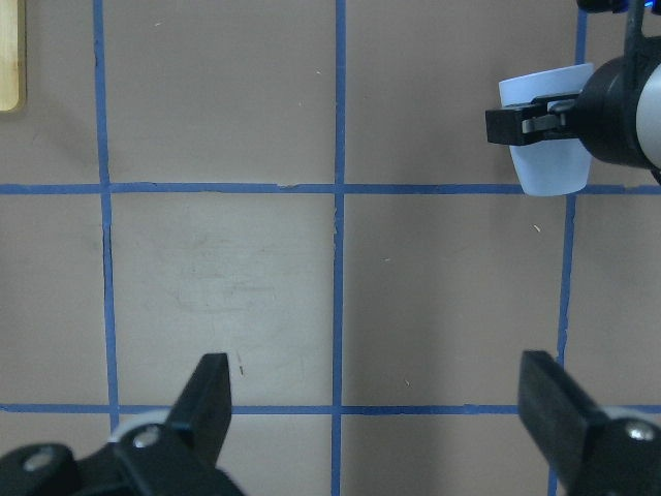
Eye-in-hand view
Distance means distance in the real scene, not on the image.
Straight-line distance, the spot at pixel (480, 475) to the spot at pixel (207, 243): 389 mm.
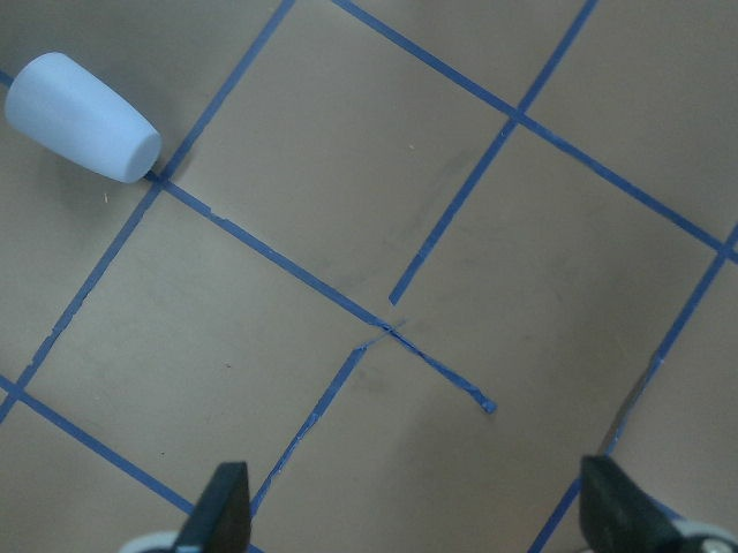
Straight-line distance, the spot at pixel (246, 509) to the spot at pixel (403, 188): 394 mm.
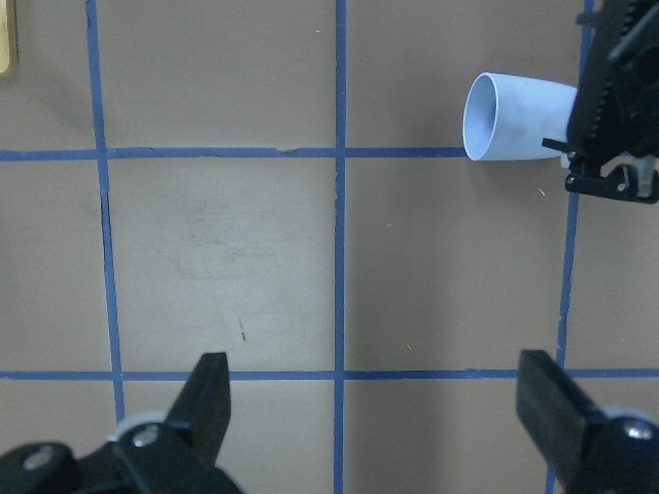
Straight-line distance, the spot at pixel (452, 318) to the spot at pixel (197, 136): 324 mm.
